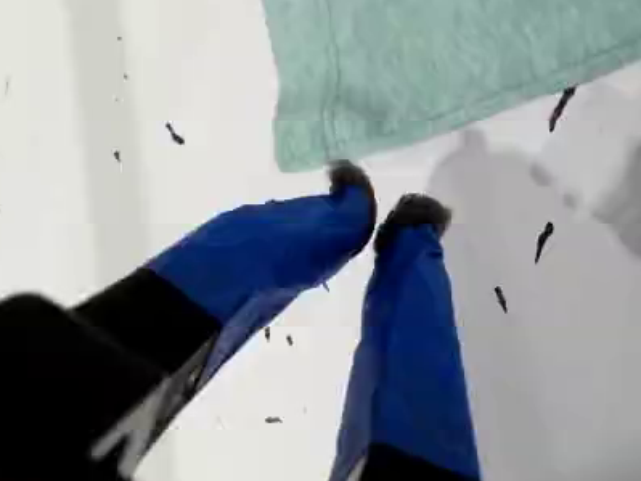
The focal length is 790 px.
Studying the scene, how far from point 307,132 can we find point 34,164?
0.468 feet

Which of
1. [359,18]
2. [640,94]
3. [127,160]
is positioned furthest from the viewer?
[127,160]

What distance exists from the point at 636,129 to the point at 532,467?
0.079 meters

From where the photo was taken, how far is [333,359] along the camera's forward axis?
0.217 meters

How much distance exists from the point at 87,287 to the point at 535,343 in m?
0.182

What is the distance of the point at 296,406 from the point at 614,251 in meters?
0.104

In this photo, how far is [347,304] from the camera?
213 millimetres

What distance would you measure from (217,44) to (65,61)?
8.1cm

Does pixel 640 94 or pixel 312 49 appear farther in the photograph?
pixel 312 49

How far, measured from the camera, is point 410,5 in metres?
0.196

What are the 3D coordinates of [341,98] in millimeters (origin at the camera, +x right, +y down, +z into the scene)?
(6, -38, 212)

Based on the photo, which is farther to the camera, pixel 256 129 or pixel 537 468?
pixel 256 129

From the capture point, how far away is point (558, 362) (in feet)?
0.561

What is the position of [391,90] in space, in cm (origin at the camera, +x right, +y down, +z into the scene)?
(1.8, -3.8, 20.0)

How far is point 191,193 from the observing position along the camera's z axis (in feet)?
0.841

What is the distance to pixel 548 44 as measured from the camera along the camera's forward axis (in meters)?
0.170

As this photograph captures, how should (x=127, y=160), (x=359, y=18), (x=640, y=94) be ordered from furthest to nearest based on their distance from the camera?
(x=127, y=160), (x=359, y=18), (x=640, y=94)

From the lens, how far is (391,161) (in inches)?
7.74

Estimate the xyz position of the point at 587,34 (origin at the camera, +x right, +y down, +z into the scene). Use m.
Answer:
(0.056, -0.043, 0.164)

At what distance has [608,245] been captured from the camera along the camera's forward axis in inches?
6.38

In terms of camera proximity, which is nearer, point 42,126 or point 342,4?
point 342,4

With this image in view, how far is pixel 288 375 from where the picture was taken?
22.8 cm

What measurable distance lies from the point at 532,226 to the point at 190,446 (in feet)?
0.462
